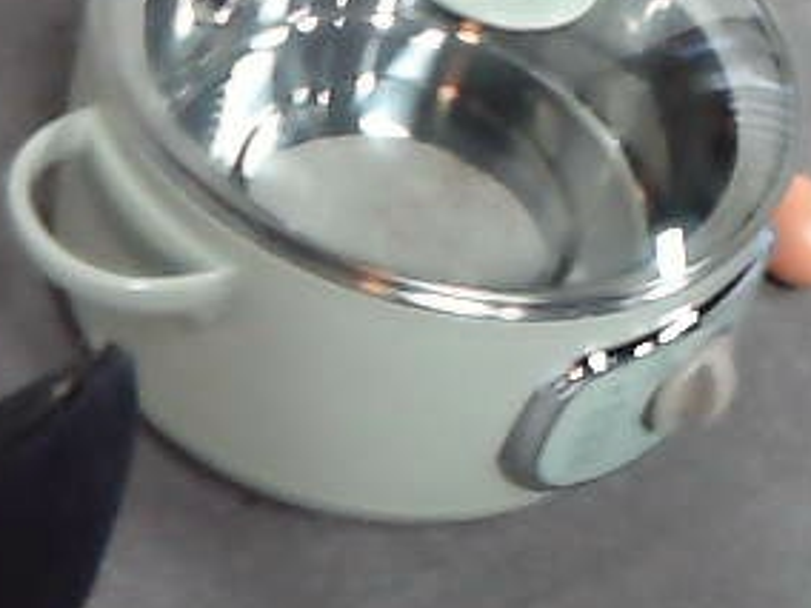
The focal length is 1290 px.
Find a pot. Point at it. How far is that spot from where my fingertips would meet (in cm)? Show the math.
Where the fingertips would meet: at (571, 380), depth ≈ 13.3 cm
Pot: at (326, 378), depth ≈ 36.8 cm
Forward = object depth - fingertip depth = 36.8 - 13.3 = 23.5 cm
Right of the fingertips ≈ -6.9 cm
Down from the fingertips ≈ 4.7 cm
Straight-line distance = √(forward² + right² + down²) = √(23.5² + (-6.9)² + 4.7²) = 24.9 cm
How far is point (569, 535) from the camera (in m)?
0.47
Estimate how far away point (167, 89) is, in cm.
40.4
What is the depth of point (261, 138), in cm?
52.0
